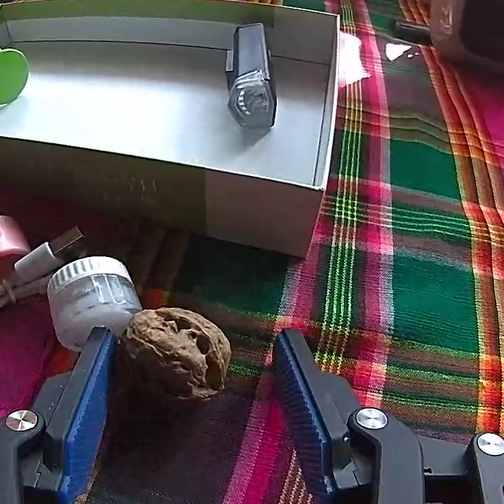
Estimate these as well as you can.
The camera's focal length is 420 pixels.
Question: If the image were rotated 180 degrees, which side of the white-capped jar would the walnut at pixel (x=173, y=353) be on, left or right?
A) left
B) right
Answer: A)

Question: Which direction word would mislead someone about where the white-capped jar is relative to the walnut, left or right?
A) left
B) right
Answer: B)

